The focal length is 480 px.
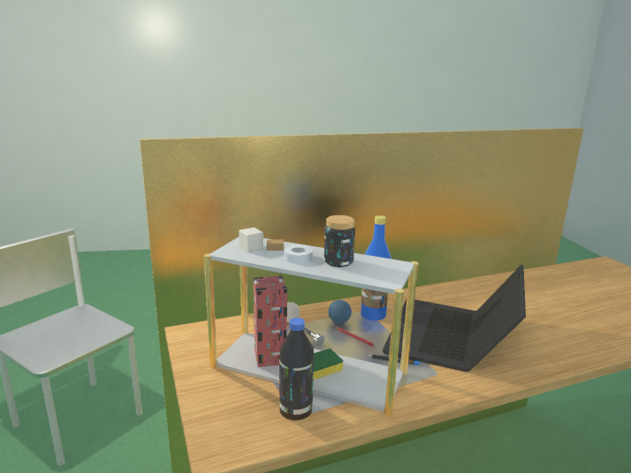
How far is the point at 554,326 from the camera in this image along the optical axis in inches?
54.48

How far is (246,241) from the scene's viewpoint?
1.092 meters

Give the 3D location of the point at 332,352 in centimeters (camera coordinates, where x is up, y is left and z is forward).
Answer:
(-28.1, -4.2, 116.7)

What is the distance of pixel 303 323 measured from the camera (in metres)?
0.951

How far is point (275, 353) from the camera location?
1148 millimetres

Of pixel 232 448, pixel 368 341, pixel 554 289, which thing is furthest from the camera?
pixel 554 289

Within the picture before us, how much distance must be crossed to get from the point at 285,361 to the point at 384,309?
1.678 feet

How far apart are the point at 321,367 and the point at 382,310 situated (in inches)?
13.54

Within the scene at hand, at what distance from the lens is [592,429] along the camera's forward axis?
2.290 meters

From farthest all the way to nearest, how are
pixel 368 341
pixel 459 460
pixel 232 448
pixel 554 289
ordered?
1. pixel 459 460
2. pixel 554 289
3. pixel 368 341
4. pixel 232 448

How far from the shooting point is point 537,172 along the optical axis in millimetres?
1960

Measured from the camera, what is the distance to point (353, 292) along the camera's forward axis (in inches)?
71.54

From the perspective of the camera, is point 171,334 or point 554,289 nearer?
point 171,334

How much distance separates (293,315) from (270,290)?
0.276 meters

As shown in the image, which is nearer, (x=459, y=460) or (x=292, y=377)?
(x=292, y=377)

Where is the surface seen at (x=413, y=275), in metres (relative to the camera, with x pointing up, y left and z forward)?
(-0.087, -0.215, 1.062)

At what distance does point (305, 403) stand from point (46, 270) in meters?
1.712

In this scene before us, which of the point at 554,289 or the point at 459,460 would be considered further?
the point at 459,460

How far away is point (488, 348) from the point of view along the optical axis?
1.127m

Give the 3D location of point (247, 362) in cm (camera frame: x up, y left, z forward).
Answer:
(-30.4, 16.5, 117.1)

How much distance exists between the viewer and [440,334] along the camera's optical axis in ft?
4.273

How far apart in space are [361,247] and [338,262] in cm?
75.6

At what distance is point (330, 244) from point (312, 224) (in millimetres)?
652
